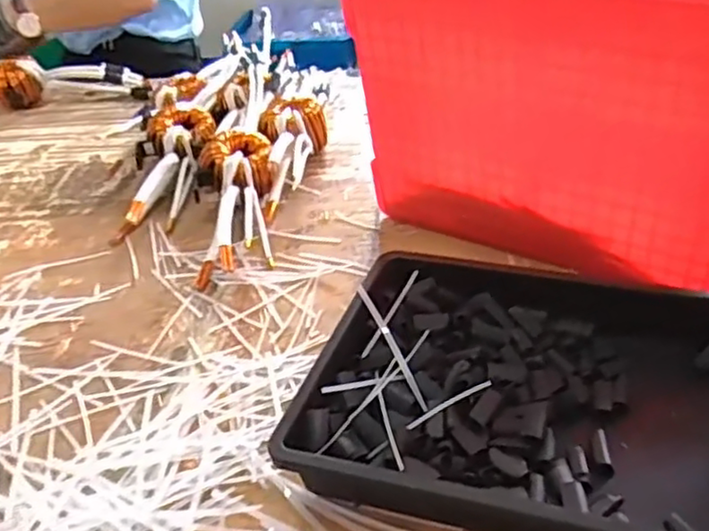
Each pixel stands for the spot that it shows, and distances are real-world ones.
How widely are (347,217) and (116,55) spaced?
92.0cm

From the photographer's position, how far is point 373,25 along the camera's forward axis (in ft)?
2.049

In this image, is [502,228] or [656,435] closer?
[656,435]

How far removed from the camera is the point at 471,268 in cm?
60.1

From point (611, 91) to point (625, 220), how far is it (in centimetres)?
12.7

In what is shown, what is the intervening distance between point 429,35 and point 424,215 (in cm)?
20.8

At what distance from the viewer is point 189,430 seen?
1.823ft

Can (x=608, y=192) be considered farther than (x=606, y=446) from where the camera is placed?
Yes

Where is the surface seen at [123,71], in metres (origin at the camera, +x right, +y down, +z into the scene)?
(-0.367, -0.313, 1.142)

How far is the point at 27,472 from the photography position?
54.9 centimetres

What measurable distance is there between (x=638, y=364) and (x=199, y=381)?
0.390 meters

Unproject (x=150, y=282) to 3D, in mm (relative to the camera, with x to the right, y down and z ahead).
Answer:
(-215, 20, 738)

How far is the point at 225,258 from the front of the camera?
0.723 metres

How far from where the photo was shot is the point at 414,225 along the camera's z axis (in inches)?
29.73

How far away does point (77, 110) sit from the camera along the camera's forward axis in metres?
1.166

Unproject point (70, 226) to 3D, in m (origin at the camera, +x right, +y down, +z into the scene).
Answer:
(-0.342, -0.046, 0.859)

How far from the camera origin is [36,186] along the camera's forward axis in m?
0.954

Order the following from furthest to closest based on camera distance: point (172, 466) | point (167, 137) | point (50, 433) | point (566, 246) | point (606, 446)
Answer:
point (167, 137) > point (566, 246) > point (50, 433) > point (172, 466) > point (606, 446)

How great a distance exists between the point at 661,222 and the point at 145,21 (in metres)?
1.235

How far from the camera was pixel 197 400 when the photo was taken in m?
0.582

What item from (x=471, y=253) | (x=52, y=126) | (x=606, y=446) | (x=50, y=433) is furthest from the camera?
(x=52, y=126)

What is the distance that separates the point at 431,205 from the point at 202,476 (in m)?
0.371
